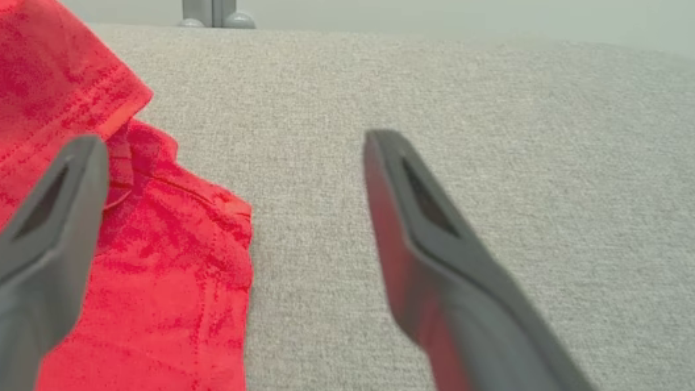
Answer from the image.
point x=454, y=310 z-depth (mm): 80
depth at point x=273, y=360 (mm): 237
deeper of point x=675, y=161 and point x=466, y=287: point x=675, y=161
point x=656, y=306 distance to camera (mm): 288
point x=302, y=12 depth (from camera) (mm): 767
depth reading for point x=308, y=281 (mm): 266
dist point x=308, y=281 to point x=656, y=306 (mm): 136
